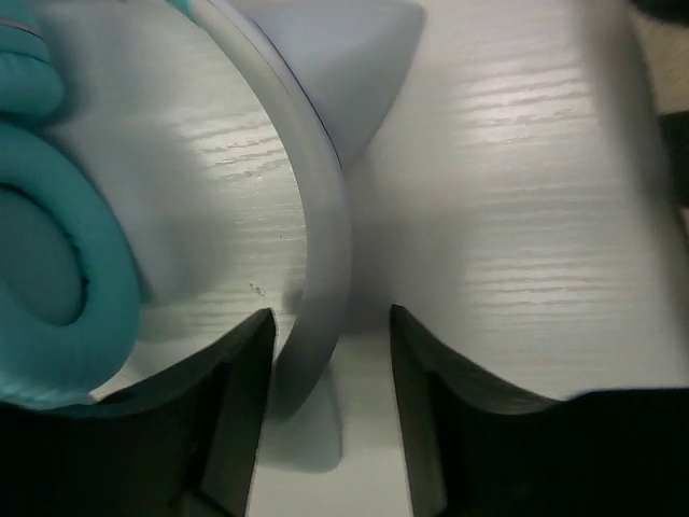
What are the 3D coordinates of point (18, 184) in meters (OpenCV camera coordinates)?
(-0.102, -0.024, 0.131)

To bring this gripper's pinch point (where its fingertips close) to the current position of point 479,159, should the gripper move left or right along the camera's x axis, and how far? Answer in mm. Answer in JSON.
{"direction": "right", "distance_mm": 50}

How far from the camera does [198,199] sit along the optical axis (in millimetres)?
160

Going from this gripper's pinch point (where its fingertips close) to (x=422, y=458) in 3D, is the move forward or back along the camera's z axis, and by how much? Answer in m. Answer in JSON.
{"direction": "back", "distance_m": 0.060}

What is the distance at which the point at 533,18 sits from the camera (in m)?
0.128

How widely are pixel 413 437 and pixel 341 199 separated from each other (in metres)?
0.073

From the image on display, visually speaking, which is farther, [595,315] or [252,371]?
[595,315]

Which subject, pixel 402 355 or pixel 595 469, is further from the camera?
pixel 402 355

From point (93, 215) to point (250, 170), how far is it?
0.189 ft

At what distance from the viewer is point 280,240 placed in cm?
16.1

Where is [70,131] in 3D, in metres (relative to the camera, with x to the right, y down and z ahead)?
(-0.103, -0.049, 0.158)

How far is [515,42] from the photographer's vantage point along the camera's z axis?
131mm

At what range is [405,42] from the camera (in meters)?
0.133

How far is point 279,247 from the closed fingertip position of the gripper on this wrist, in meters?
0.035

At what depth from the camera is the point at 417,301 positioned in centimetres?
16.2

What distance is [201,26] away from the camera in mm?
128

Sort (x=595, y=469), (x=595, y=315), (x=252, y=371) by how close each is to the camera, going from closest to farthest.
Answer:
(x=595, y=469) → (x=252, y=371) → (x=595, y=315)

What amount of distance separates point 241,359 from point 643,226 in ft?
0.442

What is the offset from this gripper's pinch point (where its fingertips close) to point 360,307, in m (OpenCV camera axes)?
(0.010, -0.002, 0.015)

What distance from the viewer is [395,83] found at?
13.8cm

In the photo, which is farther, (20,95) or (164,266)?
(164,266)

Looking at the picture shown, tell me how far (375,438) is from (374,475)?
0.062ft

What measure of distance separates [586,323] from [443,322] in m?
0.052

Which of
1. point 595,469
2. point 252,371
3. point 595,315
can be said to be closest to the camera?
point 595,469

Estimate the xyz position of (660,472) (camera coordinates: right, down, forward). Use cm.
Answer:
(2.3, 1.5, 3.0)

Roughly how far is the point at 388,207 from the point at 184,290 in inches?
3.47

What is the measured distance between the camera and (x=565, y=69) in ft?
0.432
